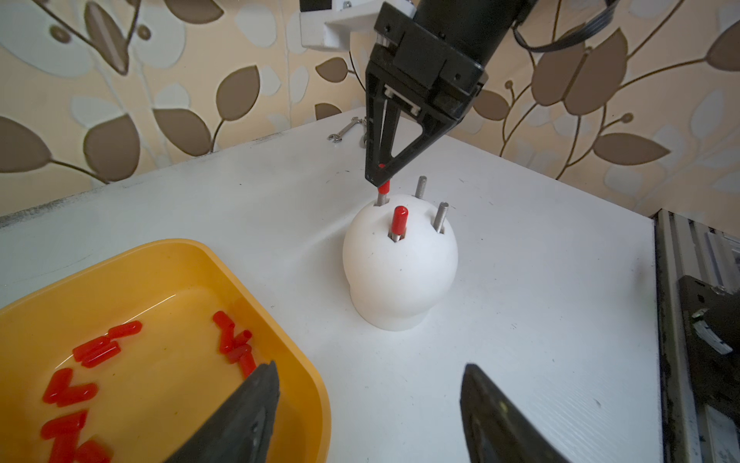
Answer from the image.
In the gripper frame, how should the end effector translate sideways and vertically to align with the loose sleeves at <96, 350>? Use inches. left 9.4, down 4.0
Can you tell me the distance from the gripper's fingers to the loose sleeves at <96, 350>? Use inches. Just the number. 10.9
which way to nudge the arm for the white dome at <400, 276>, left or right right
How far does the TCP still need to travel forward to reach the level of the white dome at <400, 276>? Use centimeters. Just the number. 12.3
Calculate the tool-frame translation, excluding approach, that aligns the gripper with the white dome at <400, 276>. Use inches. right 1.1, down 1.9
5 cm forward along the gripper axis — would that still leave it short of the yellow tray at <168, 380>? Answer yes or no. yes
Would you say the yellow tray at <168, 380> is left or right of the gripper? left
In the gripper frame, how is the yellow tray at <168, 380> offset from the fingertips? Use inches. left 6.8, down 4.7, forward 3.2
